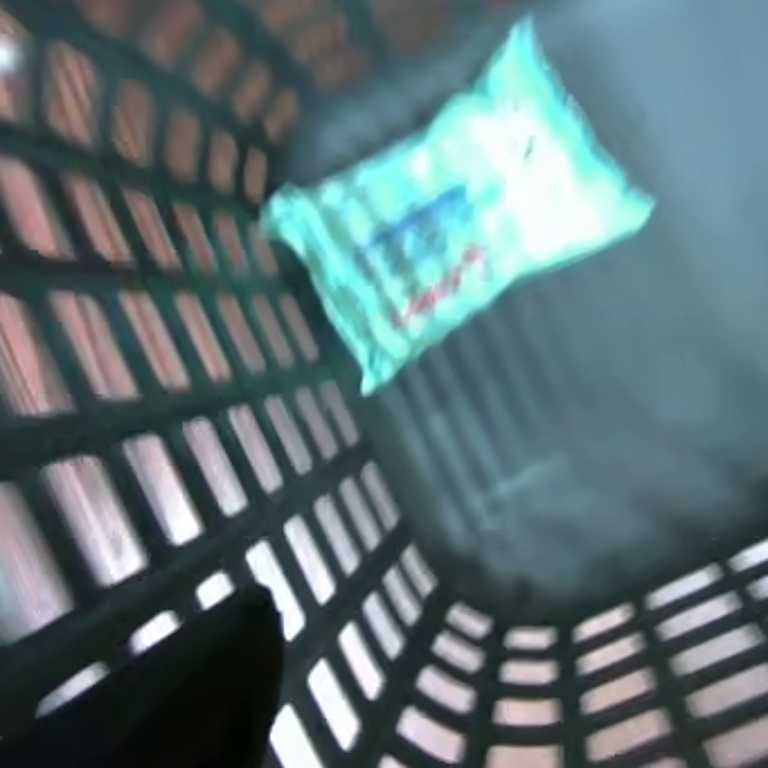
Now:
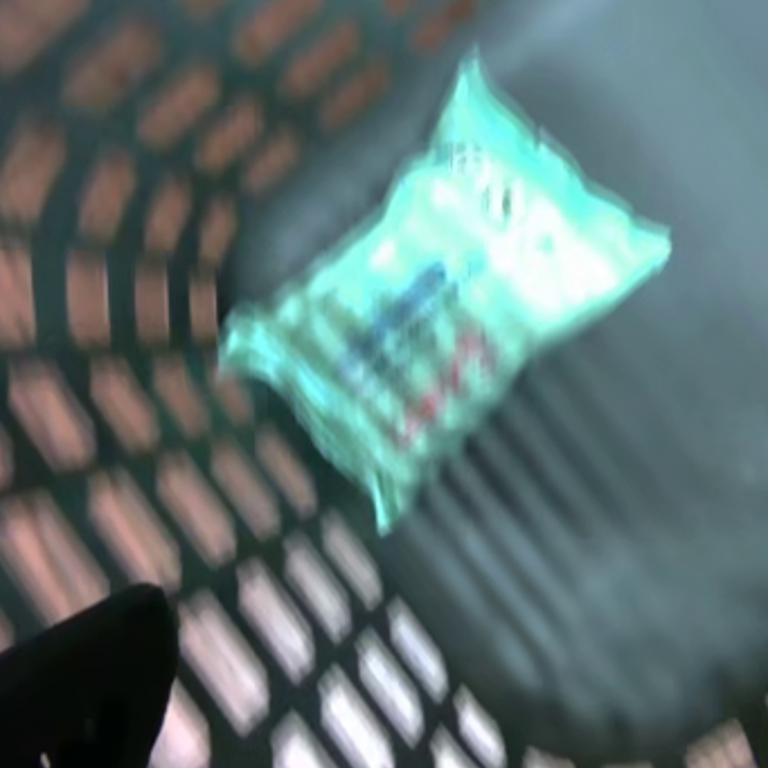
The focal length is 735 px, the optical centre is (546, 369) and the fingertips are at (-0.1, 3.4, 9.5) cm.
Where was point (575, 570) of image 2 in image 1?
[514, 459]
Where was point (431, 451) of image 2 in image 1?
[421, 336]
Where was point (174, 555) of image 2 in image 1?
[185, 368]
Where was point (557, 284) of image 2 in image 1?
[553, 224]
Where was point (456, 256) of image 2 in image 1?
[478, 183]
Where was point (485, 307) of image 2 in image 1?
[492, 229]
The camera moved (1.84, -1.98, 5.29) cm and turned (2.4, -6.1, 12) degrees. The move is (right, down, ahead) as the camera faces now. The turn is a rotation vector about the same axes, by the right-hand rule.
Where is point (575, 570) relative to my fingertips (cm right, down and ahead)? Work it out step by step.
Match in image 1: (514, 459)
Lens distortion: small
Without the rotation = (514, 459) rotated by (-2.4, 6.1, -12) degrees = (615, 487)
Parallax in y = 487 - 570 = -83 px
Pixels from centre = 487 - 369 = 118 px
Depth = (focal length × move down - pixels from centre × move ahead) / parallax = (735 × (-1.98) - 118 × 5.29) / (-83) = (-1455.3 - 624.22) / (-83) = -2079.52 / (-83) = 25.1 cm
Right of the camera = (x - centre x) × depth / focal length = (575 - 546) × 25.1 / 735 = 1.0 cm
Down from the camera = (y - centre y) × depth / focal length = (570 - 369) × 25.1 / 735 = 6.9 cm
Offset = (right, down, depth) - fingertips = (1.0, 6.9, 25.1) - (-0.1, 3.4, 9.5) = (1.1, 3.5, 15.6) cm
Between the fingers? no
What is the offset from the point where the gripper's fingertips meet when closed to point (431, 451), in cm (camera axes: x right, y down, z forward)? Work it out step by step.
Match in image 1: (421, 336)
Lens distortion: small
Without the rotation = (421, 336) rotated by (-2.4, 6.1, -12) degrees = (499, 385)
Parallax in x = 499 - 431 = 68 px
Pixels from centre = 499 - 546 = -47 px
Depth = (focal length × move right - pixels from centre × move ahead) / parallax = (735 × 1.84 - (-47) × 5.29) / 68 = (1352.4 - (-248.63)) / 68 = 1601.03 / 68 = 23.5 cm
Right of the camera = (x - centre x) × depth / focal length = (431 - 546) × 23.5 / 735 = -3.7 cm
Down from the camera = (y - centre y) × depth / focal length = (451 - 369) × 23.5 / 735 = 2.6 cm
Offset = (right, down, depth) - fingertips = (-3.7, 2.6, 23.5) - (-0.1, 3.4, 9.5) = (-3.6, -0.8, 14.0) cm
Between the fingers? no
